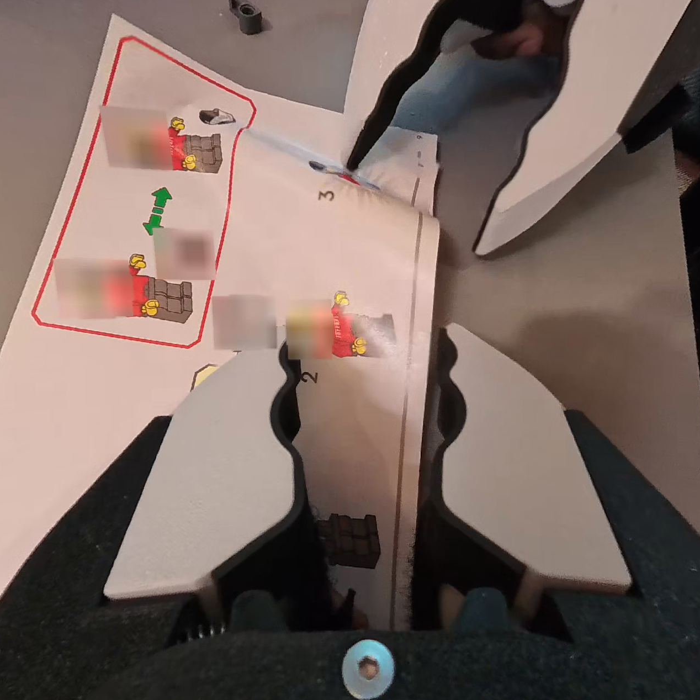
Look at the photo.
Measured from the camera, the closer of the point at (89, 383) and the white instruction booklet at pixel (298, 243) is the point at (89, 383).
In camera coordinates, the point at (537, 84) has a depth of 8.4 inches.
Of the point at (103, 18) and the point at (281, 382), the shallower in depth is the point at (281, 382).
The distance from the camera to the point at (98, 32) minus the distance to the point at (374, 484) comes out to 1.8 inches.
